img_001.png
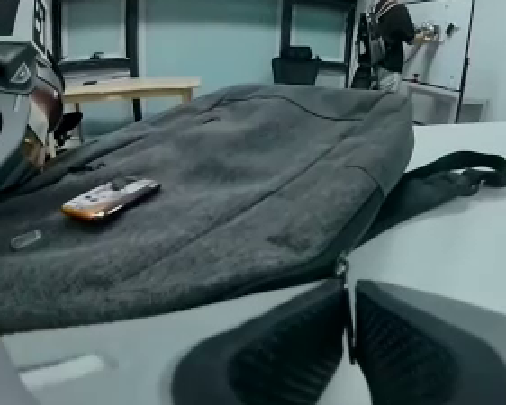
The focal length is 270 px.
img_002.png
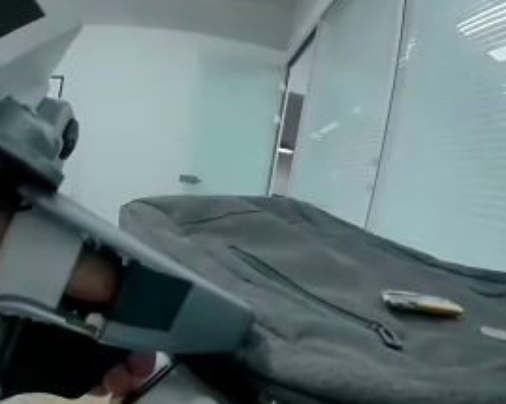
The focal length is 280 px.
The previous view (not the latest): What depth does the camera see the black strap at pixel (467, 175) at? 22.9 centimeters
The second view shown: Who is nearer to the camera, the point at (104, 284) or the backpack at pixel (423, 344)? the point at (104, 284)
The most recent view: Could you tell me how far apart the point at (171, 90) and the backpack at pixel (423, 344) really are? 326.5 centimeters
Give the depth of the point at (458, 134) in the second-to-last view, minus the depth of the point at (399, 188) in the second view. -47.3 centimeters
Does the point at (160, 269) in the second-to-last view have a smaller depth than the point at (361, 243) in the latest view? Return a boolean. true
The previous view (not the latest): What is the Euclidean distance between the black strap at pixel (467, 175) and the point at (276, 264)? 25.5 centimeters
